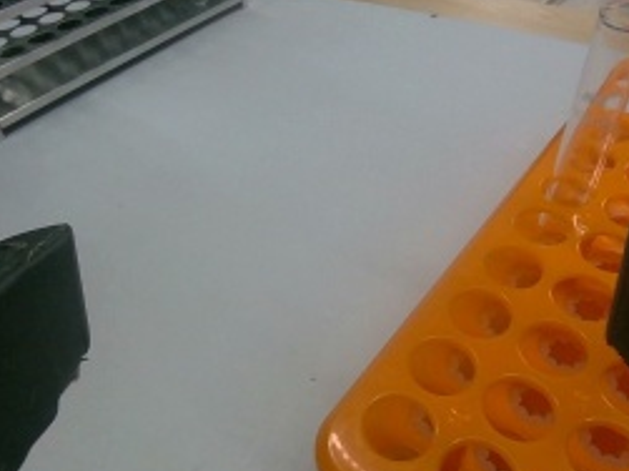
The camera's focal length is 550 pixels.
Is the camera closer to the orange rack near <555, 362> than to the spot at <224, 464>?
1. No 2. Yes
2. Yes
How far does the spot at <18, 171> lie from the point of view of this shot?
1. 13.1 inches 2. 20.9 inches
1. 13.1 inches
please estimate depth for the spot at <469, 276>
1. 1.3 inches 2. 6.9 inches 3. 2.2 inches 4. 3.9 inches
2. 6.9 inches
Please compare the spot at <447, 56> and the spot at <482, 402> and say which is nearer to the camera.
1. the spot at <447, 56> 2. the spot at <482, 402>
2. the spot at <482, 402>
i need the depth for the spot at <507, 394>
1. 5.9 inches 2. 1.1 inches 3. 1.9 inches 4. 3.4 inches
1. 5.9 inches
